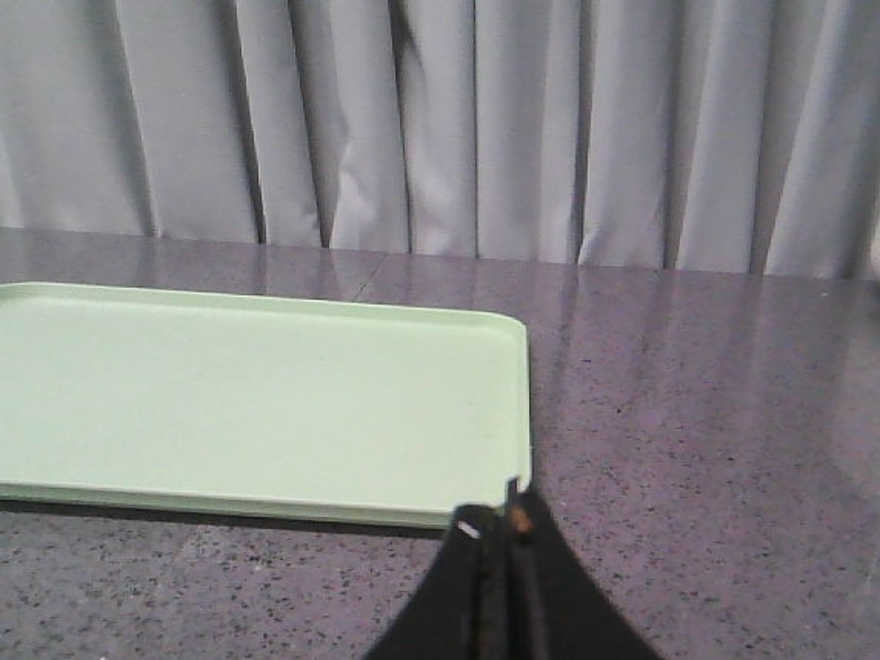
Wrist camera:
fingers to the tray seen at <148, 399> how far Distance is 331 millimeters.
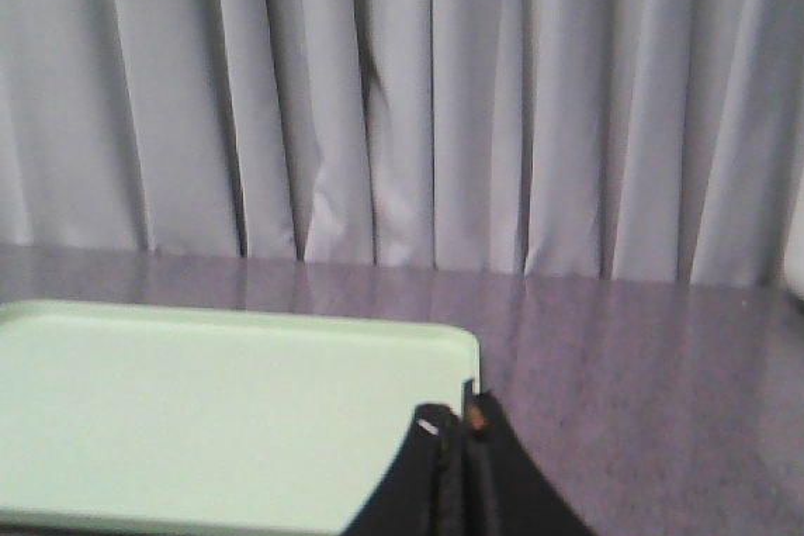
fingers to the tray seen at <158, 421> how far Distance is 336 millimeters.
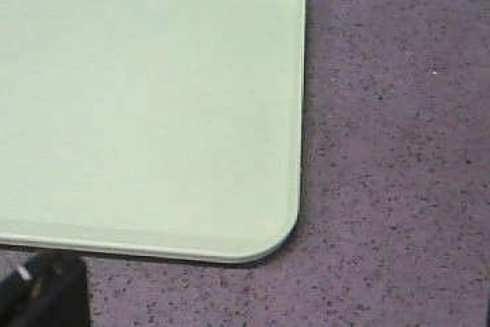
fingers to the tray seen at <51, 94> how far Distance is 322 millimeters.
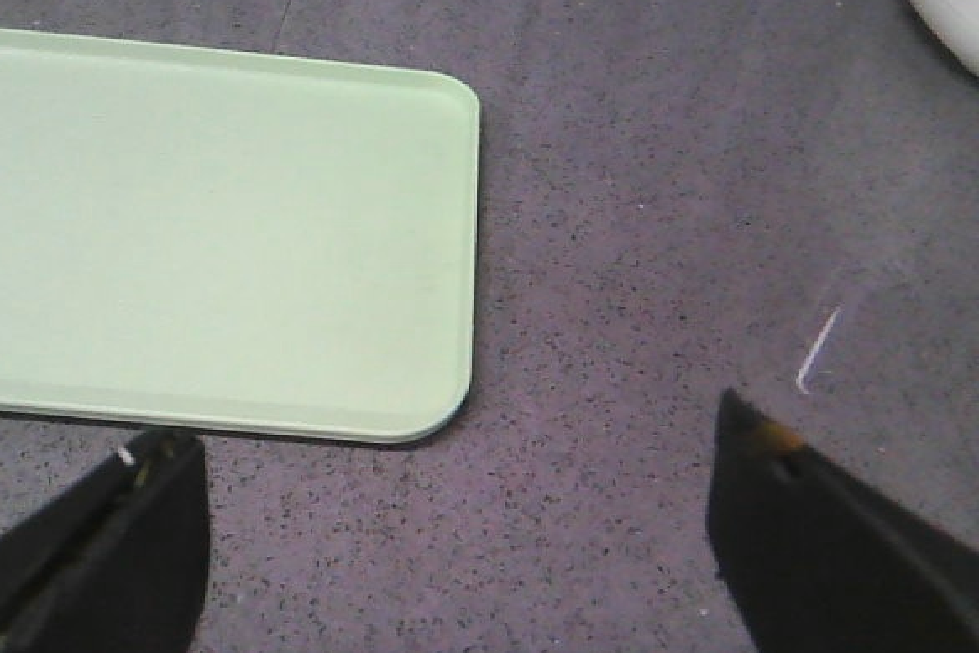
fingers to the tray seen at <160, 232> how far Distance is 323 millimeters.
